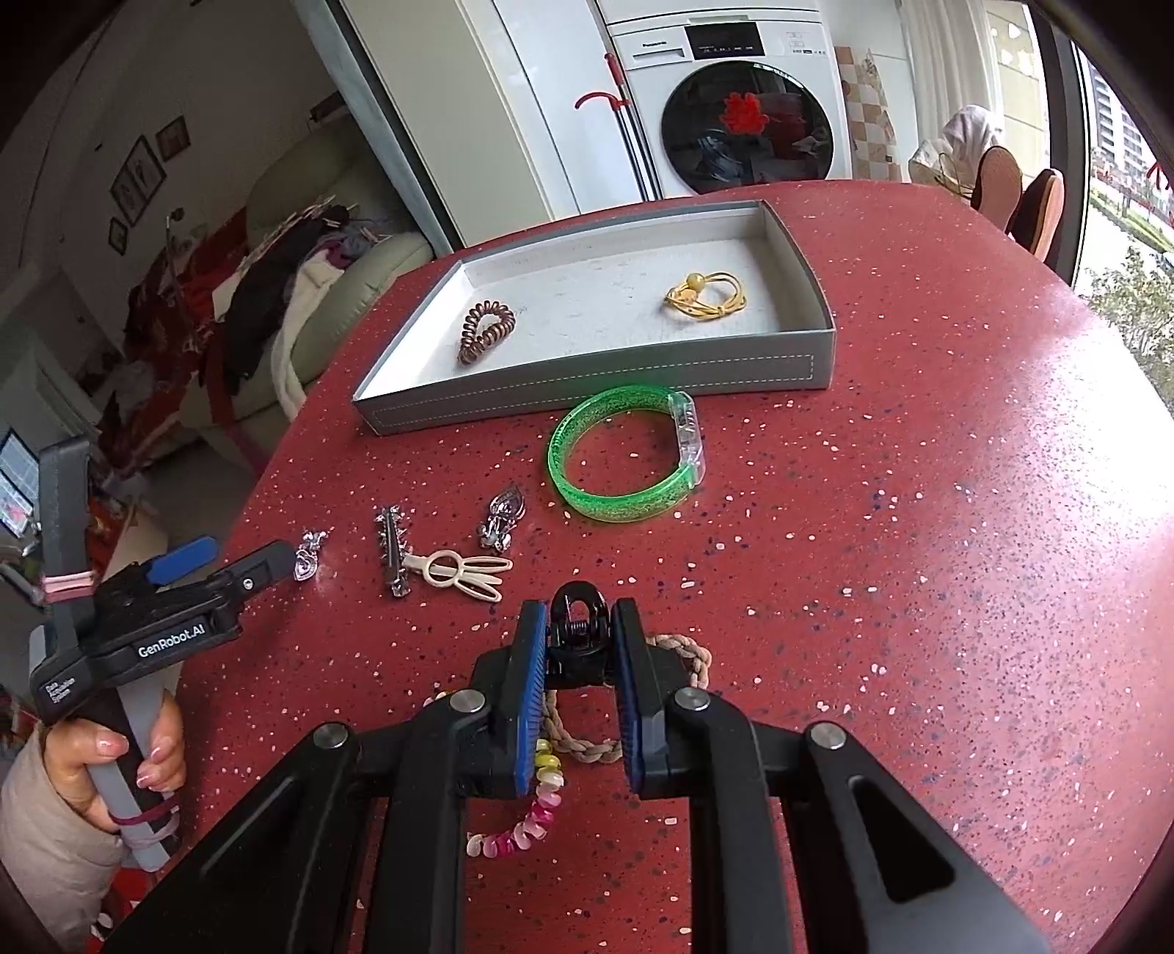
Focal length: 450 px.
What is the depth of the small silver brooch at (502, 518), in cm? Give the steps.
True size ≈ 3.4 cm
Edges: (488, 550), (517, 486)
Apparent size = sqrt((517 - 488)^2 + (550 - 486)^2) = 70 px
Depth = focal length * true size / apparent size = 450 * 3.4 / 70 = 21.9 cm
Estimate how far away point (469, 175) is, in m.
0.877
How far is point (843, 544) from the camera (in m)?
0.153
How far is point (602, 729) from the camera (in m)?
0.143
